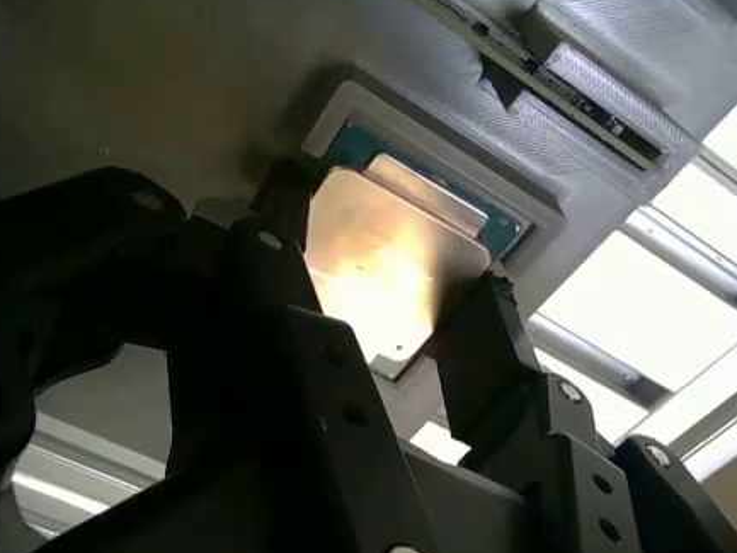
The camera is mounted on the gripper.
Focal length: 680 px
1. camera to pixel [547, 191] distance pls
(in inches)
approximately 6.0 in
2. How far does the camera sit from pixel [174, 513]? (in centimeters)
approximately 6.6 cm
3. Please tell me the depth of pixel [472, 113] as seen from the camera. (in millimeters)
approximately 144 mm
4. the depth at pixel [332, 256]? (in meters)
approximately 0.146 m
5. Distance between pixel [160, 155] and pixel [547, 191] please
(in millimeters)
approximately 87 mm
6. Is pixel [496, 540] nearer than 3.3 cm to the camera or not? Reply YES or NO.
NO
